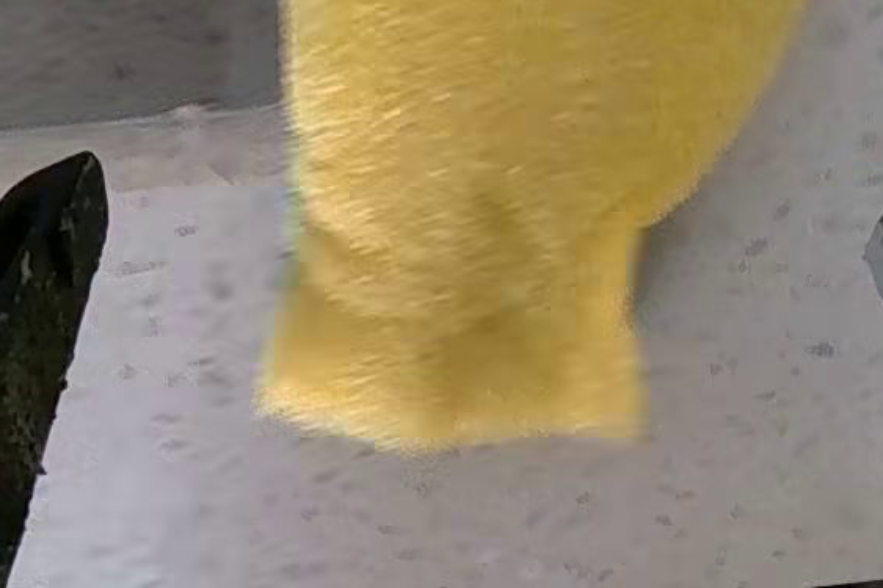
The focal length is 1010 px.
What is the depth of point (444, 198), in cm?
11.7
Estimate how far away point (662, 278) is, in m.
0.15
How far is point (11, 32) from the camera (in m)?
0.21
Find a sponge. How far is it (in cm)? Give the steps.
Pixel: (527, 76)
Endpoints: (283, 57), (771, 76)
Size in the image = √((771 − 283)² + (76 − 57)²) = 488 px
Actual size ≈ 5.7 cm
Distance from the camera = focal length × actual size / size in the image = 1010 × 5.7 / 488 = 11.8 cm
